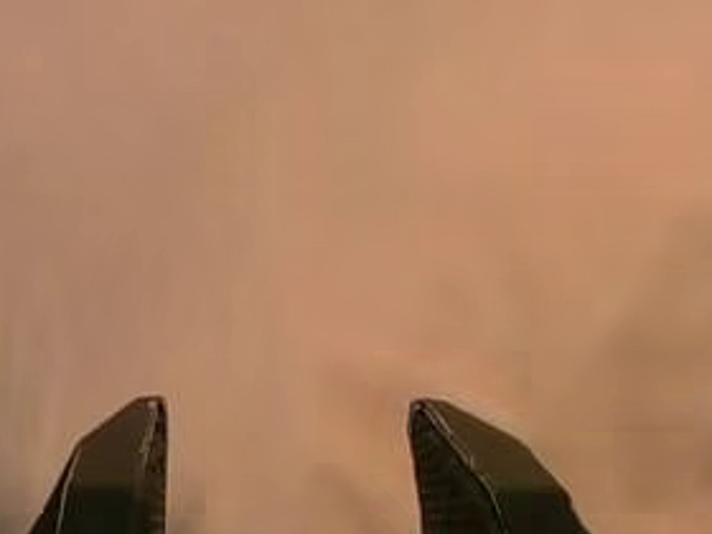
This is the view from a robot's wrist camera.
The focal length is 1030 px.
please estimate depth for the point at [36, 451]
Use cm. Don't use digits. Twenty centimetres
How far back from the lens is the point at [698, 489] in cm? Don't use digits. Twenty-five centimetres
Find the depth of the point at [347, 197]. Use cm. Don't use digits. Twenty-two centimetres
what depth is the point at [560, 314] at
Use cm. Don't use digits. Twenty-three centimetres
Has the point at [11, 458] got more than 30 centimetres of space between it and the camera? No
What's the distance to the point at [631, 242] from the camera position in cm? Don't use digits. Twenty-three centimetres
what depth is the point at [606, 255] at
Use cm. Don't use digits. Twenty-three centimetres
